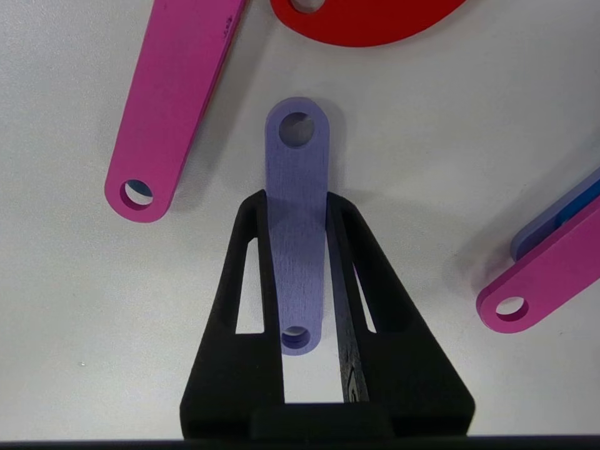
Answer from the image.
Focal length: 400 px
Input: How far into the scene is the pink strip located at (171, 106), counting from the camera?
Output: Somewhere near 10.5 cm.
Input: How far away does point (490, 340) sit from the point where this was shot?
Output: Looks like 15.1 cm.
Input: Is the short purple strip located at (297, 250) more than 9.6 cm from where the picture was taken? Write 1 for yes and 0 for no.
Output: 1
Input: Which is the more distant of the red curve located at (364, 22) and point (265, 172)?
Output: The more distant is point (265, 172).
Input: Of point (447, 20) and point (574, 385), which one is farther from the camera?
Output: Point (574, 385) is more distant.
Input: Tell me the distance from the viewpoint to point (93, 220).
Output: I'd say 13.0 cm.
Input: Camera-to-point (246, 200) range?
Output: 12.0 cm.
